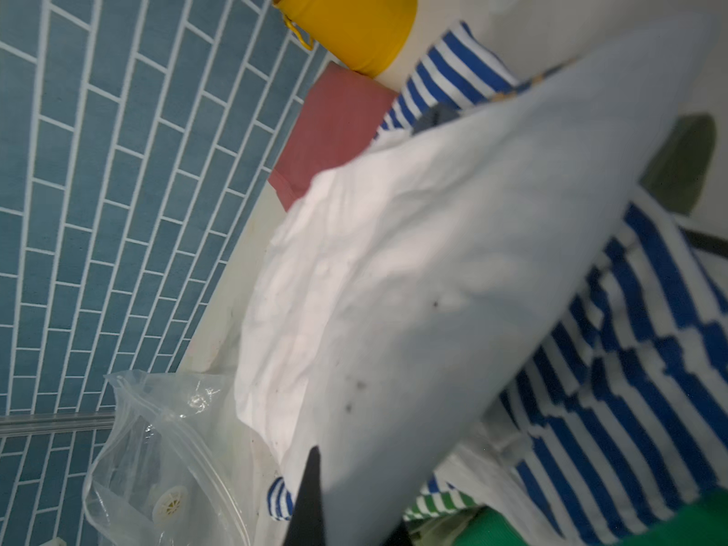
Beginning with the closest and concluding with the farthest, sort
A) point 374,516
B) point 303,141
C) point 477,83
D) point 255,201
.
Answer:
point 374,516 < point 477,83 < point 303,141 < point 255,201

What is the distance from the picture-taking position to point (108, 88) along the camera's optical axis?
394 millimetres

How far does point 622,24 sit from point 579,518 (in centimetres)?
22.6

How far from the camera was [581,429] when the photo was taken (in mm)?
104

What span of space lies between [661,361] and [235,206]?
0.61 m

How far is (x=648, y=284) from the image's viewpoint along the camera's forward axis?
98 millimetres

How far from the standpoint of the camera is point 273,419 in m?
0.19

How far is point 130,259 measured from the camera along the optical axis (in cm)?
56.3

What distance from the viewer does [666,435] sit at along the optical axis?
92mm

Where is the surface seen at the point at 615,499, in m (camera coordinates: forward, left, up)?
(0.096, -0.076, -0.064)

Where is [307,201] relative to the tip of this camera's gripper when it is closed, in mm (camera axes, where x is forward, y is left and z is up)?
(98, 30, 94)

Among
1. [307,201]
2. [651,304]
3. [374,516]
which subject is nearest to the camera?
[374,516]

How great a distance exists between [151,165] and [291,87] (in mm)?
256

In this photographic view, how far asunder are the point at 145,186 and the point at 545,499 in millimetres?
615

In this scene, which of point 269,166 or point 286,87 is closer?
point 286,87

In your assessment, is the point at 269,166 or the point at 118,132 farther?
the point at 269,166

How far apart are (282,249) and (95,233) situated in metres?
0.51

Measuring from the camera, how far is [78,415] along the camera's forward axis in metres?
0.75

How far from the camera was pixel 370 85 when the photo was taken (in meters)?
0.30

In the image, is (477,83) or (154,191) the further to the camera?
(154,191)

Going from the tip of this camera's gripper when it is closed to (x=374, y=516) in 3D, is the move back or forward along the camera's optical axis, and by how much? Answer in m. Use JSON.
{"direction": "back", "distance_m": 0.028}

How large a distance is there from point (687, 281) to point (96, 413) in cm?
112.3

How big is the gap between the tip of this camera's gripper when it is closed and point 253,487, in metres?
0.34

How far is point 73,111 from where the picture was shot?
0.39 m

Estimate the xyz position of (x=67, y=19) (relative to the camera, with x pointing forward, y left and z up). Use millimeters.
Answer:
(339, 345, 274)

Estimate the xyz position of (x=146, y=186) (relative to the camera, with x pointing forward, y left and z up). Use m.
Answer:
(0.495, 0.367, 0.136)

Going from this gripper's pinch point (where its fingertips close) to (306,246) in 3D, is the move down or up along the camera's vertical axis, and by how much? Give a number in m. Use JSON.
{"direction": "up", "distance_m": 0.068}
